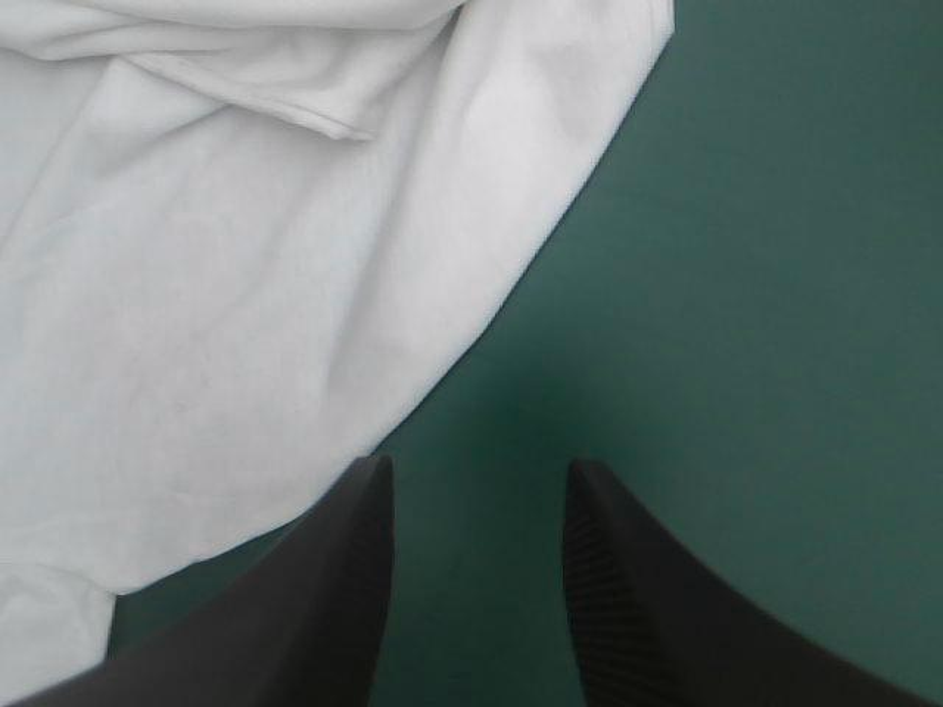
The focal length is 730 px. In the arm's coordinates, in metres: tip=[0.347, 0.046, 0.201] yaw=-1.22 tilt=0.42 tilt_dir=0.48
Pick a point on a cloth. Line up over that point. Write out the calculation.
Cloth: at (273, 206)
Where the gripper would land: (493, 436)
Offset right in the picture ≈ -0.077 m
Offset up in the picture ≈ 0.076 m
Picture right, in the arm's axes = (cos(yaw), sin(yaw)) = (cos(-1.22), sin(-1.22)) = (0.344, -0.939)
Picture up, in the arm's axes = (-sin(yaw), cos(yaw)) = (0.939, 0.344)
Move = offset right × picture right + offset up × picture up = -0.077 × (0.344, -0.939) + 0.076 × (0.939, 0.344) = (0.045, 0.098) m
Target = tip + move = (0.347, 0.046) + (0.045, 0.098) = (0.392, 0.144) m
Length of the move = √(0.045² + 0.098²) = 0.108 m
Lined up to begin with (within 0.02 m)? 0.108 ≥ 0.02, so no
